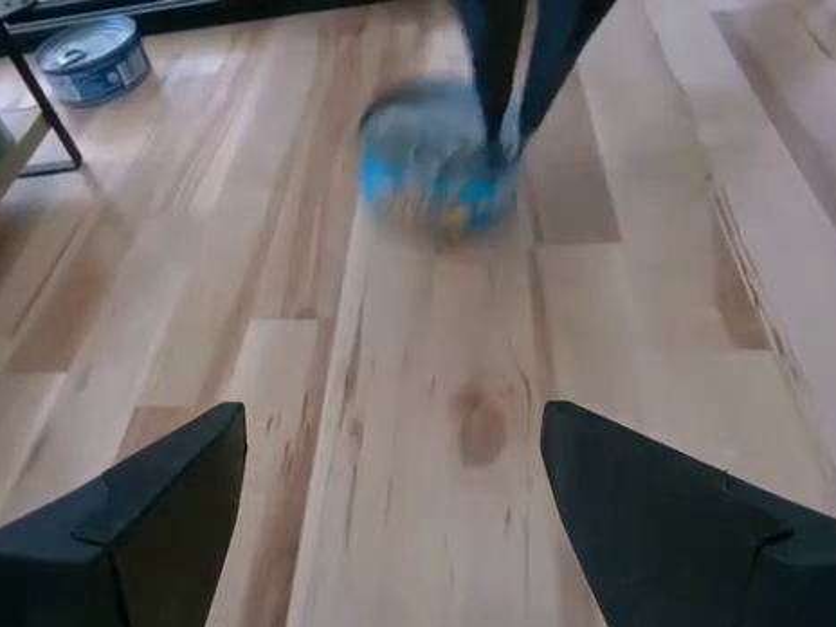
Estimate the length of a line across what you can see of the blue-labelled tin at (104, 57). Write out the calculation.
Actual size ≈ 7.6 cm
Opposite edges: (50, 79), (140, 43)
Apparent size = √((140 - 50)² + (79 - 43)²) = 97 px
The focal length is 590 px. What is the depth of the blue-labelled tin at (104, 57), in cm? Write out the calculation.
Distance from the camera = focal length · actual size / apparent size = 590 · 7.6 / 97 = 46.2 cm
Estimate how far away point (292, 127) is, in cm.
39.1
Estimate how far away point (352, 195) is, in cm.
33.3
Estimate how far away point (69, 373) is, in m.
0.286
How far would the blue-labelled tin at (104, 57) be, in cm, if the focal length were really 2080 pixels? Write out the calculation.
Distance from the camera = focal length · actual size / apparent size = 2080 · 7.6 / 97 = 163.0 cm
